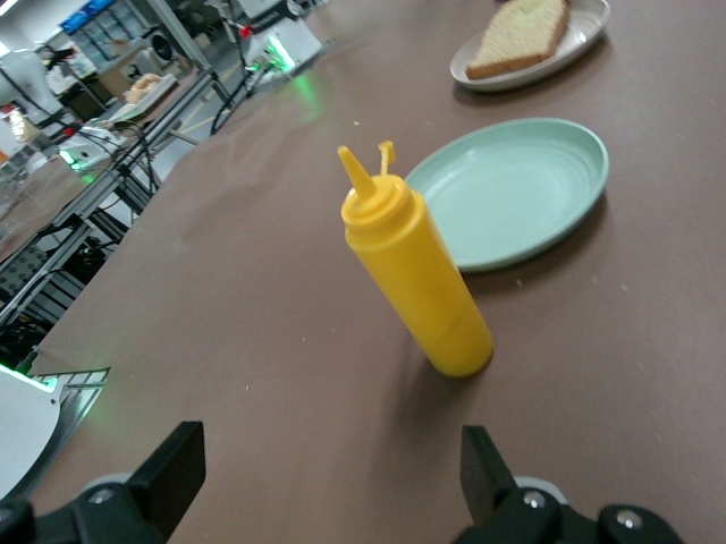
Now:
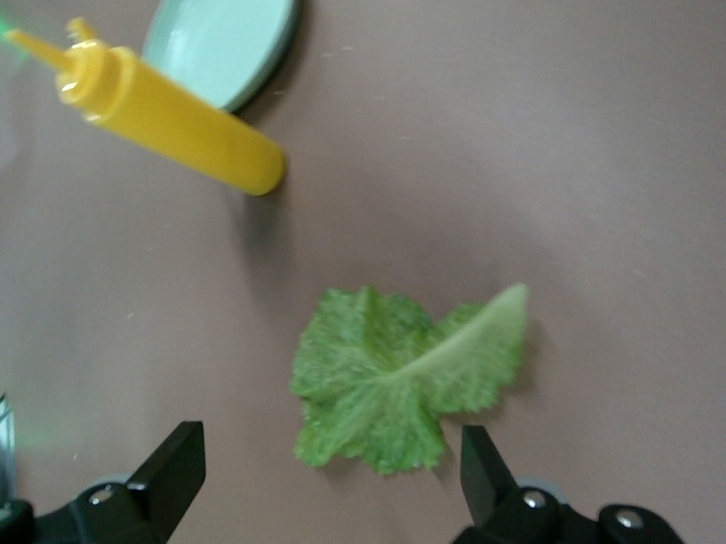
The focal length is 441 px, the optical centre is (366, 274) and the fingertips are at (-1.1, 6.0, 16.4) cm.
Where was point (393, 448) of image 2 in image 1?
out of view
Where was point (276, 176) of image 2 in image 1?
[472, 368]
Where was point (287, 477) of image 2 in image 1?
out of view
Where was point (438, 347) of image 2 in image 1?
out of view
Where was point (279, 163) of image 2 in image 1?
[483, 358]
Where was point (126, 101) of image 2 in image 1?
[394, 246]
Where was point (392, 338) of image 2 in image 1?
out of view
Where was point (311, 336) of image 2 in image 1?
out of view
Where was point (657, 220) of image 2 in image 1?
out of view
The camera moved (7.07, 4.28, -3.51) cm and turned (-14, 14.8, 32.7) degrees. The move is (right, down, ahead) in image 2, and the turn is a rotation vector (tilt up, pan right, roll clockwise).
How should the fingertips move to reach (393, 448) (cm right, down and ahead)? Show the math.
In image 1: out of view, so can't triangulate
Depth ≈ 25.8 cm
Right of the camera = (x - centre x) * depth / focal length = (393 - 366) * 25.8 / 441 = 1.6 cm
Down from the camera = (y - centre y) * depth / focal length = (448 - 274) * 25.8 / 441 = 10.2 cm
Offset = (right, down, depth) - fingertips = (1.6, 10.2, 25.8) - (-1.1, 6.0, 16.4) = (2.7, 4.2, 9.4) cm
Between the fingers? no
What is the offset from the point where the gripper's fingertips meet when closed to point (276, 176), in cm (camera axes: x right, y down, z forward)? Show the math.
In image 1: (472, 368)
Lens distortion: small
Without the rotation = (472, 368) rotated by (14, -14.8, -32.7) degrees = (364, 225)
Disparity in x = 364 - 276 = 88 px
Pixels from centre = 364 - 366 = -2 px
Depth = (focal length * move right - pixels from centre * move ahead) / disparity = (441 * 7.07 - (-2) * (-3.51)) / 88 = (3117.87 - 7.02) / 88 = 3110.85 / 88 = 35.4 cm
Right of the camera = (x - centre x) * depth / focal length = (276 - 366) * 35.4 / 441 = -7.2 cm
Down from the camera = (y - centre y) * depth / focal length = (176 - 274) * 35.4 / 441 = -7.9 cm
Offset = (right, down, depth) - fingertips = (-7.2, -7.9, 35.4) - (-1.1, 6.0, 16.4) = (-6.1, -13.9, 19.0) cm
Between the fingers? no
